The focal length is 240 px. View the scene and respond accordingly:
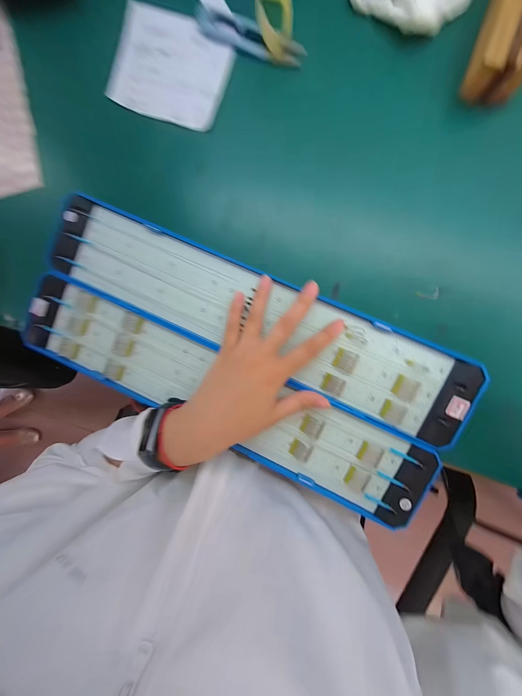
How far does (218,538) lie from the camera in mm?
189

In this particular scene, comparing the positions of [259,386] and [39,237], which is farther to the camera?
[39,237]

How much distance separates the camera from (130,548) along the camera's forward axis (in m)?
0.179

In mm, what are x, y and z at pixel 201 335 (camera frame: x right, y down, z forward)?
(-62, -14, 253)

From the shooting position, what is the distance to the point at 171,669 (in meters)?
0.129

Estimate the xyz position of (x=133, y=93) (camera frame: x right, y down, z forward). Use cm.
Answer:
(-12.9, -25.7, 24.4)

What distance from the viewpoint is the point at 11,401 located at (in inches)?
47.87

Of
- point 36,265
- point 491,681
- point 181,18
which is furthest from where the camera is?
point 36,265

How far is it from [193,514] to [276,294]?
0.667ft

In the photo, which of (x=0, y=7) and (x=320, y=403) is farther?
(x=0, y=7)

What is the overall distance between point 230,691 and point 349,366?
8.93 inches

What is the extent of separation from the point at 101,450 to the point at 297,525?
0.705 feet

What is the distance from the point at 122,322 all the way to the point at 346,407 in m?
0.246

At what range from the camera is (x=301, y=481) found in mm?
242

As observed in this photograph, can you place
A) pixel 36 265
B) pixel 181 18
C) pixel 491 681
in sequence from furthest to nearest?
pixel 36 265 → pixel 181 18 → pixel 491 681

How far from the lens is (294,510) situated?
0.246m

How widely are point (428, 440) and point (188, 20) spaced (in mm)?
461

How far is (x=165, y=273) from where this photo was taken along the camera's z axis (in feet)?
0.819

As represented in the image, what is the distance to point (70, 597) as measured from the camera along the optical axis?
0.478 ft

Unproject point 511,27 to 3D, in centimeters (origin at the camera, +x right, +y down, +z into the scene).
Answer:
(18.5, -23.6, 17.8)

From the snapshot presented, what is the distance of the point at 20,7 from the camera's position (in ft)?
0.842

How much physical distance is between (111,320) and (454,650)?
1.396 ft

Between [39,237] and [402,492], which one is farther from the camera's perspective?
[39,237]
